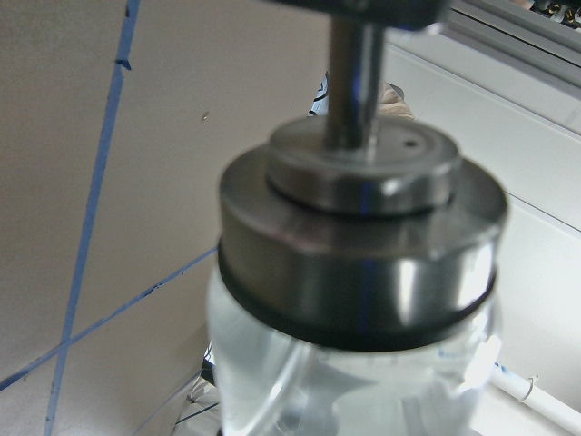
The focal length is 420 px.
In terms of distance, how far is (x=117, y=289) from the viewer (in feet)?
1.361

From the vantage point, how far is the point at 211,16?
31.8 cm

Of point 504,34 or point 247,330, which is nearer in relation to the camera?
point 247,330

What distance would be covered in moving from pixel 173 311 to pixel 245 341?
0.351 meters

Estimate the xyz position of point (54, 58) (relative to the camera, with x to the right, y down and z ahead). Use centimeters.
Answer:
(-12.6, -8.4, 22.2)

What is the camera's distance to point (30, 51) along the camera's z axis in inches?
8.18

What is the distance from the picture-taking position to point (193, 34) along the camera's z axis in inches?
12.27

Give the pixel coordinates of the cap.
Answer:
(363, 246)

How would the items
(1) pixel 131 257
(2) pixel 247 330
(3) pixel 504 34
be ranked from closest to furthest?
(2) pixel 247 330 < (1) pixel 131 257 < (3) pixel 504 34

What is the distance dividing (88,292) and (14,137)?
0.186 metres

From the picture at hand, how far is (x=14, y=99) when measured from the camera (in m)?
0.214

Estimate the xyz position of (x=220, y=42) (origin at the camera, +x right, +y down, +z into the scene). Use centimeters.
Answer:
(-5.9, -14.4, 34.6)

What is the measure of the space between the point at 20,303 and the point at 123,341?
0.694 feet

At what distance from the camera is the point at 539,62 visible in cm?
48.4

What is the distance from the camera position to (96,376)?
0.478m

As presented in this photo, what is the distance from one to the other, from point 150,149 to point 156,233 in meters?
0.113

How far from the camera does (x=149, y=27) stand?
269 millimetres

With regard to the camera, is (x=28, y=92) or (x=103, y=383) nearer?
(x=28, y=92)
